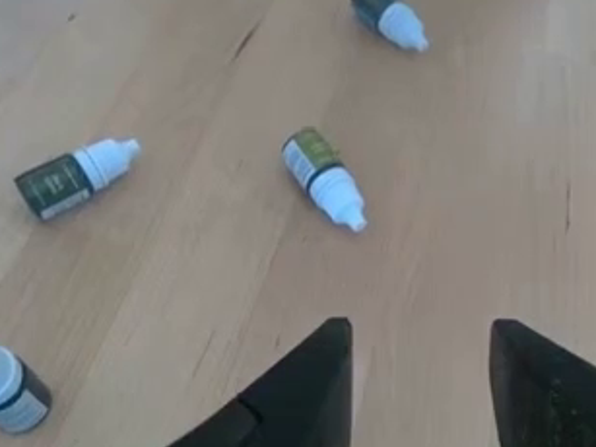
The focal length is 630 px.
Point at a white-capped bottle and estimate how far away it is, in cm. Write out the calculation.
Location: (313, 162)
Edge pixels: (294, 134), (361, 230)
Size in pixels = √((361 - 294)² + (230 - 134)²) = 117 px
Physical size ≈ 4.9 cm
Distance from the camera = focal length · physical size / size in pixels = 630 · 4.9 / 117 = 26.4 cm
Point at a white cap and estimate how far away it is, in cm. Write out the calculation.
Location: (398, 26)
Edge pixels: (385, 10), (425, 50)
Size in pixels = √((425 - 385)² + (50 - 10)²) = 57 px
Physical size ≈ 2.7 cm
Distance from the camera = focal length · physical size / size in pixels = 630 · 2.7 / 57 = 29.8 cm
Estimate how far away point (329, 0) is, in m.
0.327
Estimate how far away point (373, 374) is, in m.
0.222
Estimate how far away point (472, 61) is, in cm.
31.0
